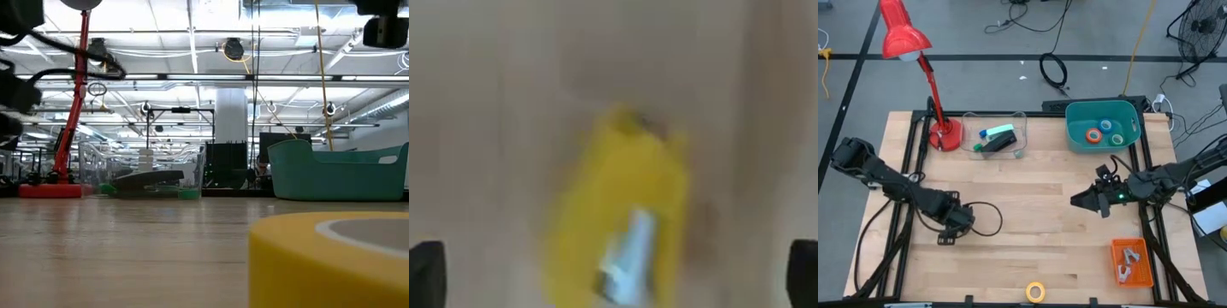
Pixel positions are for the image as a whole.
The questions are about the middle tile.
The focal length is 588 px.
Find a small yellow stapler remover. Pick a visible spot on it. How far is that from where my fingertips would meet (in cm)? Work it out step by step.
Where the fingertips would meet: pixel (615, 261), depth ≈ 11.0 cm
Small yellow stapler remover: pixel (614, 214), depth ≈ 11.4 cm
Ahead = object depth - fingertip depth = 11.4 - 11.0 = 0.4 cm
Right of the fingertips ≈ 0.0 cm
Down from the fingertips ≈ -0.8 cm
Straight-line distance = √(ahead² + right² + down²) = √(0.4² + 0.0² + (-0.8)²) = 0.9 cm
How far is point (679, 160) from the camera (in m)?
0.12
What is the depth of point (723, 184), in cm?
12.2
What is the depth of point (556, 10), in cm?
10.9
